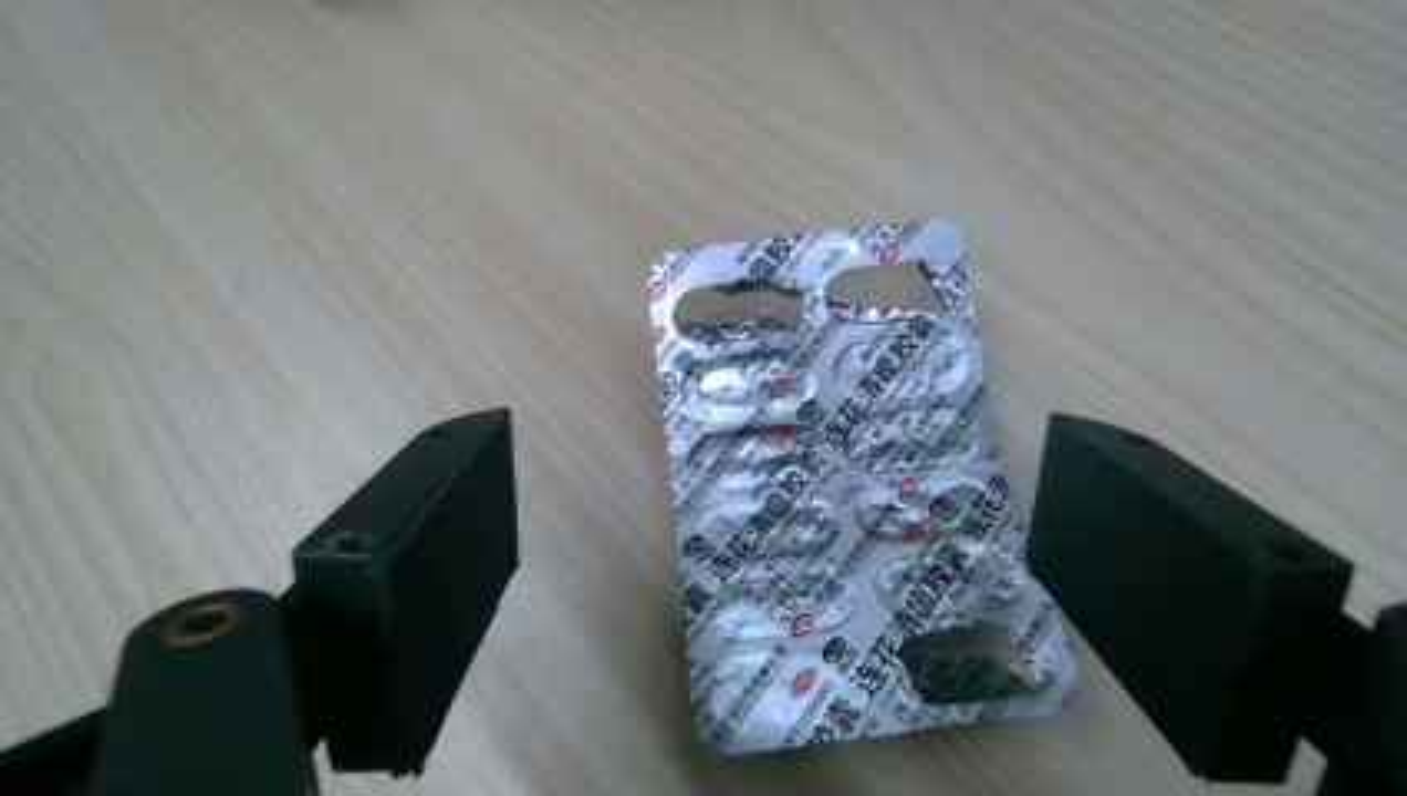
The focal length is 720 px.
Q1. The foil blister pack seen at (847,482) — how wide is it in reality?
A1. Around 0.057 meters.

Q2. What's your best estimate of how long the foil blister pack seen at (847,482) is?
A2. Around 0.083 meters.

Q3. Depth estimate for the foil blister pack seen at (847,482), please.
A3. Around 0.123 meters.

